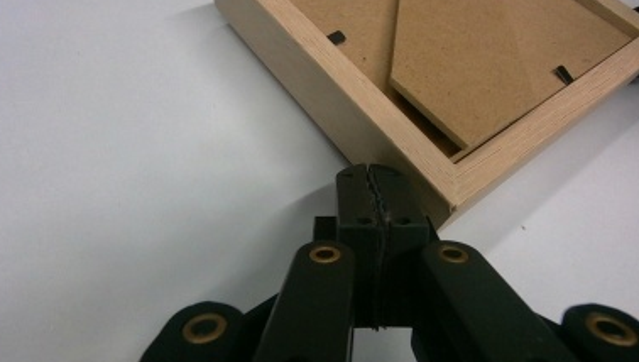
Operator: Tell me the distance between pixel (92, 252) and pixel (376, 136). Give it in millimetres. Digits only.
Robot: 85
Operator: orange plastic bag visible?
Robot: no
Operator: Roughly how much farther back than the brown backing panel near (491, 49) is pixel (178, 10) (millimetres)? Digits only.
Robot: 51
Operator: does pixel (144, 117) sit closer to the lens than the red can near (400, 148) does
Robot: not in view
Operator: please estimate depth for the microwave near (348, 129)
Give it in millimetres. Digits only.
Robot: not in this picture
